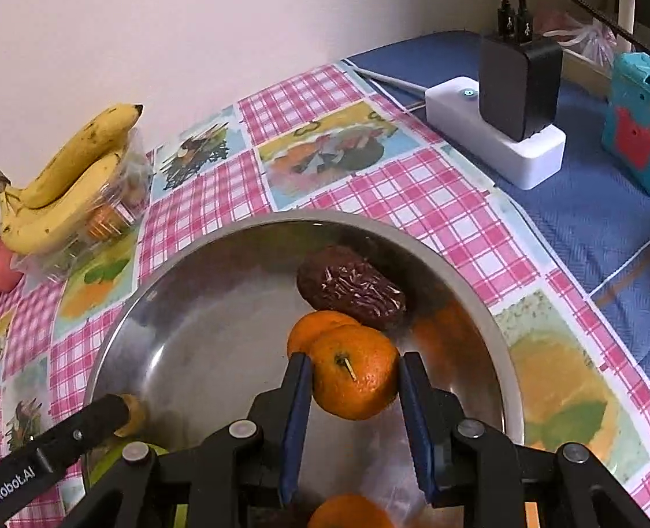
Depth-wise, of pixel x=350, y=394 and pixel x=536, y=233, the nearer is pixel x=350, y=394.
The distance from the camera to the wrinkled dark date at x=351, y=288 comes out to 7 inches.
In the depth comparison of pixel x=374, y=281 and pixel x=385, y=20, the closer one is pixel x=374, y=281.
